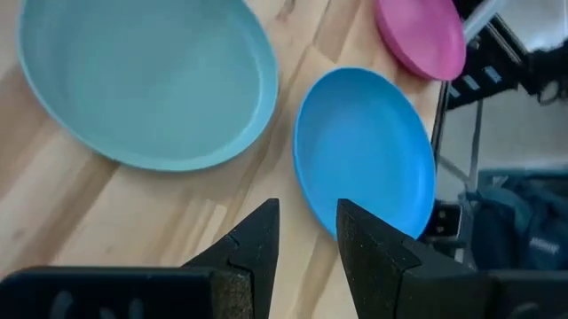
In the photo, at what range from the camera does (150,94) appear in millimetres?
229

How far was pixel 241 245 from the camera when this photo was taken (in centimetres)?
6.8

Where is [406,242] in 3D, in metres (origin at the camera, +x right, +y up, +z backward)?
(0.030, -0.020, -0.071)

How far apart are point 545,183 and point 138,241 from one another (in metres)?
1.369

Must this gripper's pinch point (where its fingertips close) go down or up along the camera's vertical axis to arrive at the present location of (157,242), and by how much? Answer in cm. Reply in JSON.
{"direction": "down", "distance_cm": 4.1}

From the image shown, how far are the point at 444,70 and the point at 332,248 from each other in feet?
1.091

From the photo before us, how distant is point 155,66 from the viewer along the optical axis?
0.236 metres

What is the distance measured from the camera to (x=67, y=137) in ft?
0.646

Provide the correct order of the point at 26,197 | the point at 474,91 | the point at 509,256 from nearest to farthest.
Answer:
the point at 26,197, the point at 474,91, the point at 509,256

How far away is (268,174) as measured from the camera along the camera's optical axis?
27.1cm

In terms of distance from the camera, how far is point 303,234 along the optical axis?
277mm

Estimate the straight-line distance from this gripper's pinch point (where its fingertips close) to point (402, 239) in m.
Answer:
0.042

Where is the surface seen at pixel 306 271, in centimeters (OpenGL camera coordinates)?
(2.0, -10.3, -27.0)

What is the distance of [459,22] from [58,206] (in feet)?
1.921

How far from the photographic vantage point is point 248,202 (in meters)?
0.255

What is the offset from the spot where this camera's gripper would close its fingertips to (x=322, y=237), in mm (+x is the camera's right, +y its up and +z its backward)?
(27, -56, -177)

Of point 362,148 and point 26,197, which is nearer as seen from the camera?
point 26,197

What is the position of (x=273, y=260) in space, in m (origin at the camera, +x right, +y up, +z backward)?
(-0.004, -0.030, -0.087)

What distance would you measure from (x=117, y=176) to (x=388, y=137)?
0.290 metres

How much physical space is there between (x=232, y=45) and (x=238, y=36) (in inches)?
0.47

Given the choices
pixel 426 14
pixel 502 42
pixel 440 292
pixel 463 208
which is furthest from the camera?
pixel 502 42

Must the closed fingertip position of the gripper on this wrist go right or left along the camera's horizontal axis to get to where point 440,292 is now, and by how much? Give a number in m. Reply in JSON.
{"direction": "right", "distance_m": 0.016}

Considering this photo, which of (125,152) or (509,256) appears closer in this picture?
(125,152)

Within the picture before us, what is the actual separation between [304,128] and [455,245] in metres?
0.213

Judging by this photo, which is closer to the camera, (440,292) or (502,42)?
(440,292)

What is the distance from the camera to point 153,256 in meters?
0.209

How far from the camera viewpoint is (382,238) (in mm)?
73
